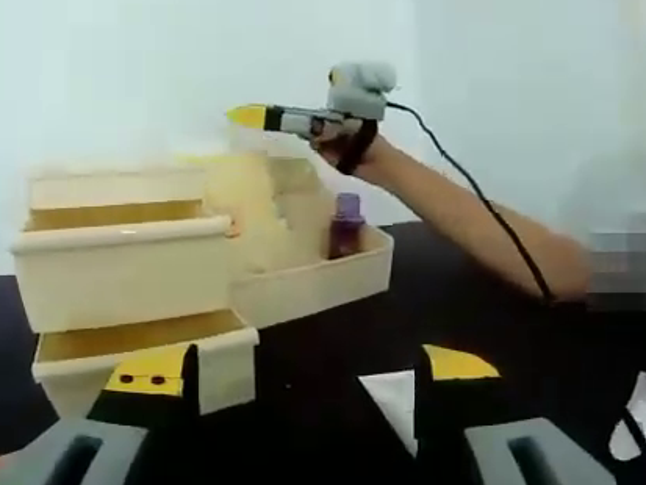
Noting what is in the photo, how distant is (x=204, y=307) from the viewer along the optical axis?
0.619 ft

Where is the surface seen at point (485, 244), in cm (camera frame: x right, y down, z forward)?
(17.9, 0.7, 33.6)

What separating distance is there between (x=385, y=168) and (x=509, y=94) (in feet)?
1.328

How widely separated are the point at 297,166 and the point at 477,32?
52.1cm

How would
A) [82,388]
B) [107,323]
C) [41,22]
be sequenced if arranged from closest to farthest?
[82,388] → [107,323] → [41,22]

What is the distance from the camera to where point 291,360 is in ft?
0.806

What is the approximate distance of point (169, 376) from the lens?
9.1 cm

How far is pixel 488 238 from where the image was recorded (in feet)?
1.096

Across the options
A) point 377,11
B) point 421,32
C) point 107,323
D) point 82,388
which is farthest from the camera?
point 421,32

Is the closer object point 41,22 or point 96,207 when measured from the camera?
point 96,207

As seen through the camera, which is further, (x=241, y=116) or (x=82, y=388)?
(x=241, y=116)

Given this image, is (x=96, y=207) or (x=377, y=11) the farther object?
(x=377, y=11)

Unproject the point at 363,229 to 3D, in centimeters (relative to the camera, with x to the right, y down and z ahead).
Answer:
(4.6, -1.5, 37.2)

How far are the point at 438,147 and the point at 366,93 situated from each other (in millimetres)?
403

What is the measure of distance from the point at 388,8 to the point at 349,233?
21.95 inches

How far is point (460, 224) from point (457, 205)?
2.2 centimetres

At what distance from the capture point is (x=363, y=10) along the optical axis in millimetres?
548

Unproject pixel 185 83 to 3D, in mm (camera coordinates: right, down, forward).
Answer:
(-193, -220, 399)

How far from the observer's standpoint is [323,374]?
0.756 feet

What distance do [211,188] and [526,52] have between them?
63.7cm

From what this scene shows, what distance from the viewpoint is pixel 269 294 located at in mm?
286

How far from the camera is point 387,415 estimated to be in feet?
0.596

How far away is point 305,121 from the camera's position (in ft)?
1.147
